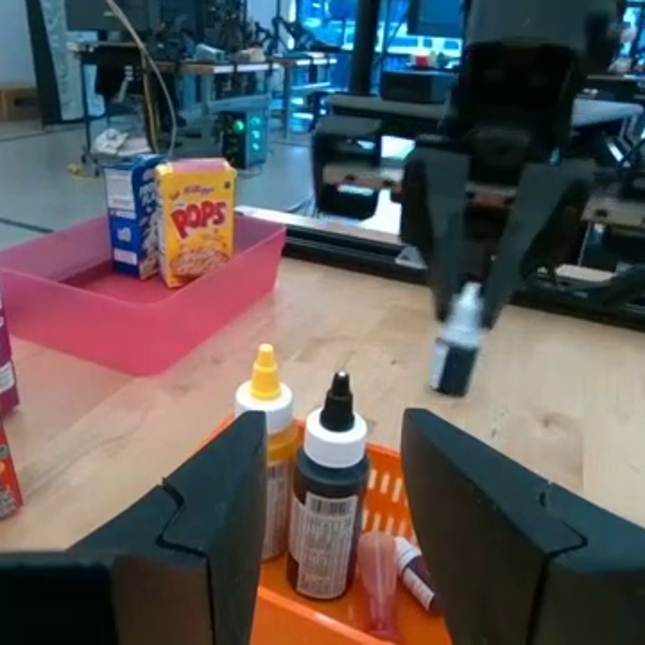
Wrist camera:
If something struck the dark white-tipped bottle at (461, 334) on its right as seen in the photo, would the dark white-tipped bottle at (461, 334) move toward the middle or the edge of the frame? Return JSON.
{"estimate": "the middle"}
Which direction, right or left, should a viewer glance to move from the yellow-capped bottle at (262, 393) over to the dark white-tipped bottle at (461, 334) in this picture? Return JSON.
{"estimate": "right"}
